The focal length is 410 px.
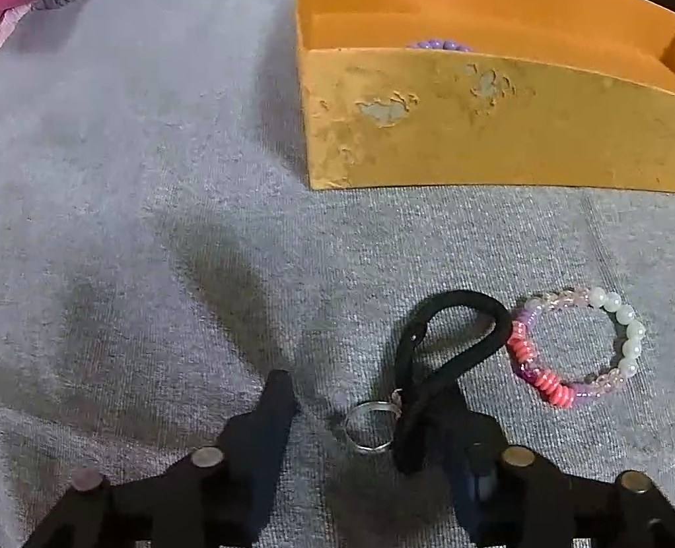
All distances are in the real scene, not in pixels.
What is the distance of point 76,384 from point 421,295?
13.2 centimetres

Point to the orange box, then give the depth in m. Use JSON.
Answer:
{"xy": [489, 134], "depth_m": 0.136}

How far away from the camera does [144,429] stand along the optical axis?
4.60 inches

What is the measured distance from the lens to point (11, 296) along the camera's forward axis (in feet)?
0.467

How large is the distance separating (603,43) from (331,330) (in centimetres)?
35.6

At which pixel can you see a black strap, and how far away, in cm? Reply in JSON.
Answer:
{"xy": [450, 345], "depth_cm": 12.9}

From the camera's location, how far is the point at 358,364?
0.128 m

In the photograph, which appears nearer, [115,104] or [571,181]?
[571,181]

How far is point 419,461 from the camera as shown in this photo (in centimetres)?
11.0

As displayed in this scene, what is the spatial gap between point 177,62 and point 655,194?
30.3cm

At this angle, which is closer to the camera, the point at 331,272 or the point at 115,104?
the point at 331,272

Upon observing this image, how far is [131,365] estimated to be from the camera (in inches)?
5.06

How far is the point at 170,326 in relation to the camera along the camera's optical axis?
0.446ft

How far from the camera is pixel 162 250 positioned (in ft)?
0.501

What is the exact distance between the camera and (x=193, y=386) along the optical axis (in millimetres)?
125

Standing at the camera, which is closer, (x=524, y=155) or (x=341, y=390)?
(x=341, y=390)

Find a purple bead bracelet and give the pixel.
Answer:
(439, 45)

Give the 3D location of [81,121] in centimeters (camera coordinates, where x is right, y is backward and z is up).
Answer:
(-16.3, -20.6, 9.6)

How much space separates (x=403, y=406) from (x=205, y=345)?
2.70 inches

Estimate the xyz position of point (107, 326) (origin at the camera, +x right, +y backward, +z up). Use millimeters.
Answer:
(-88, -136, -20)

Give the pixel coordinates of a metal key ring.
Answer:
(368, 428)
